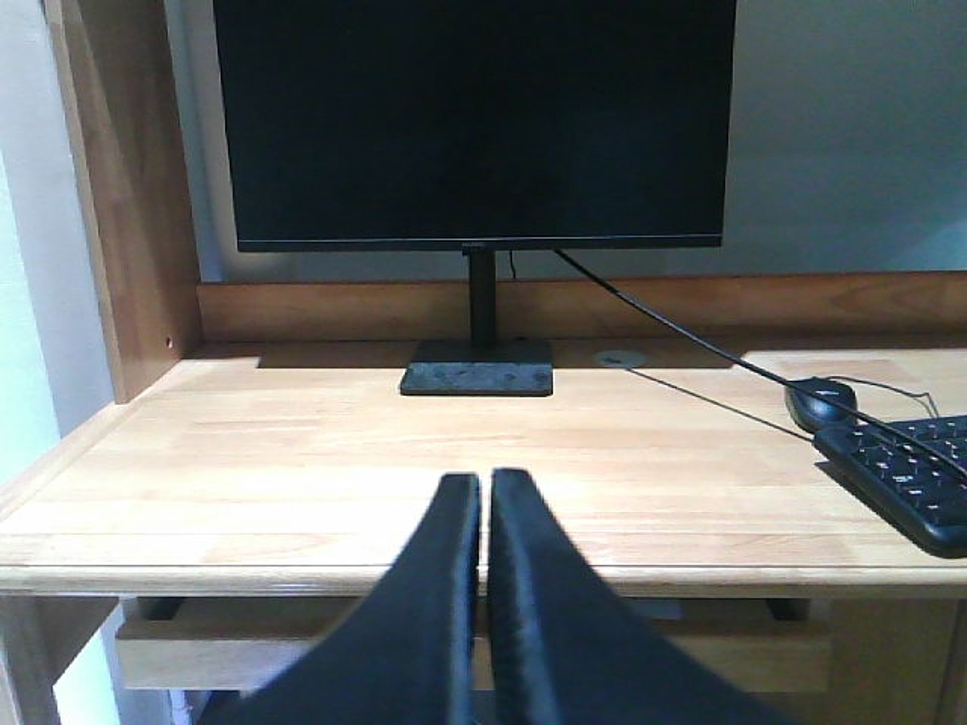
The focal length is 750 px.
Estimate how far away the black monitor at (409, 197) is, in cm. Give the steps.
Real size ≈ 54.0 cm
Opposite edges: (233, 197), (724, 197)
Apparent size = 724 − 233 = 491 px
Depth = focal length × real size ÷ apparent size = 750 × 54.0 ÷ 491 = 82.5 cm
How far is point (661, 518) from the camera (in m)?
0.587
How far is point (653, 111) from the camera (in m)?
0.804
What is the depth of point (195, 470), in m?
0.670
